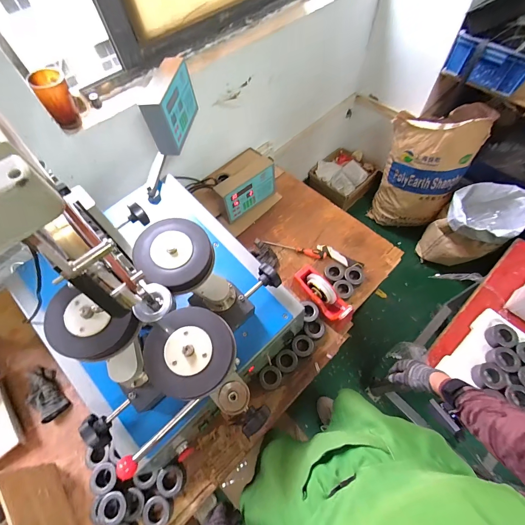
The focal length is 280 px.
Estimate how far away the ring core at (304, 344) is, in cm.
81.3
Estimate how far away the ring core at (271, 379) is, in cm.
78.1
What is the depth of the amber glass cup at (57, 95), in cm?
71.8
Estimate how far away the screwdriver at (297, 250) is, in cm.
98.2
